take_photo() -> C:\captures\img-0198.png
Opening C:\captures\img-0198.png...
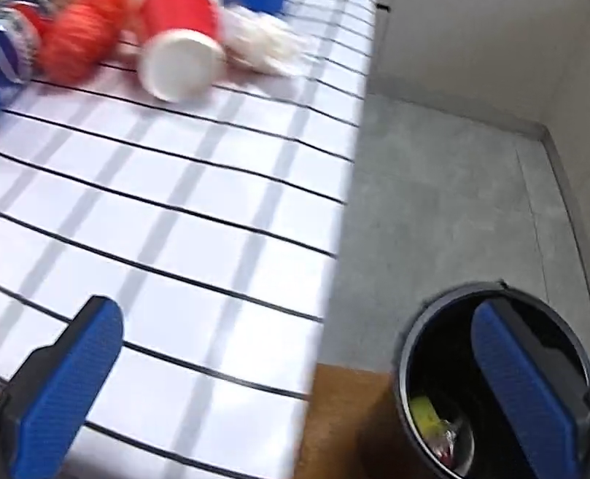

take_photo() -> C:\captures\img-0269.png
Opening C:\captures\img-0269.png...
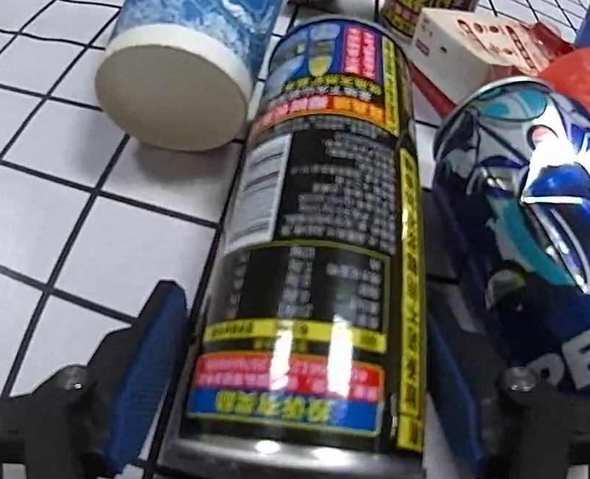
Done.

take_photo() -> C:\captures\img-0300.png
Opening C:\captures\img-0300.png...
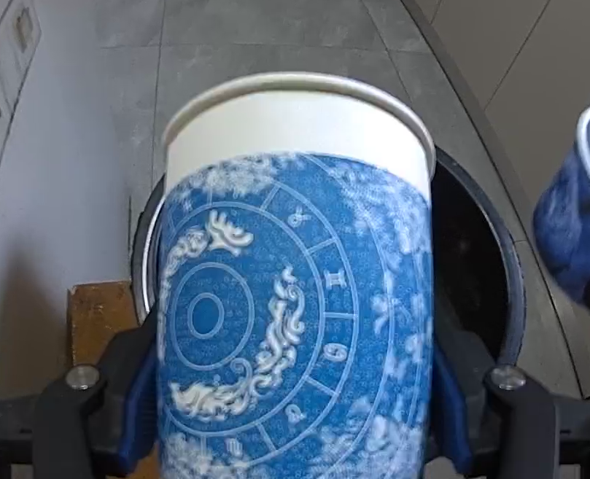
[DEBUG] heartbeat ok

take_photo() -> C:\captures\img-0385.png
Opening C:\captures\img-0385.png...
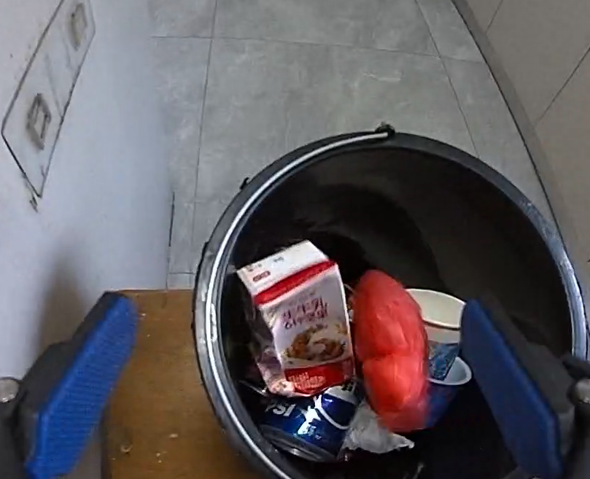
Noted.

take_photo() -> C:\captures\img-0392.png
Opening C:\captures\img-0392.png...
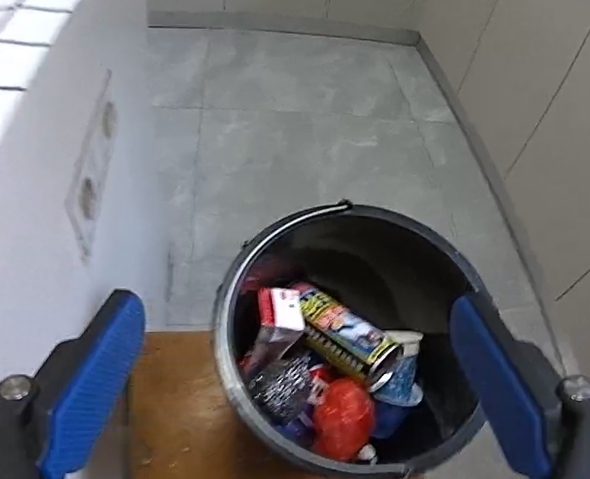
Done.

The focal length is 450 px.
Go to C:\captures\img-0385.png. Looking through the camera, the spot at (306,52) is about 125.8 cm away.
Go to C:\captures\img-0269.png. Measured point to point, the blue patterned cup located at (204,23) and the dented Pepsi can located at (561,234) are 10.6 cm apart.
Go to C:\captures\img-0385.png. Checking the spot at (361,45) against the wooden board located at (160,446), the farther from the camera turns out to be the spot at (361,45).
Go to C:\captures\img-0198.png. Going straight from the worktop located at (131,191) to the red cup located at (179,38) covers 9.4 cm.
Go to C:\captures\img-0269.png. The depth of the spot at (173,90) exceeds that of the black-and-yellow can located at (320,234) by 3.0 cm.
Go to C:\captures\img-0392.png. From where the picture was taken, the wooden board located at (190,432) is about 43.2 cm away.
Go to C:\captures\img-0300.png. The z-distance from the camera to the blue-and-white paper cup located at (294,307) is 7.7 cm.
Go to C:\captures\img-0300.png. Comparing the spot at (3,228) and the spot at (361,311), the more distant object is the spot at (3,228).
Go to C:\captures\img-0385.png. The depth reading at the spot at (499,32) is 117.9 cm.
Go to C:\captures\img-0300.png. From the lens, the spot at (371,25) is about 146.7 cm away.
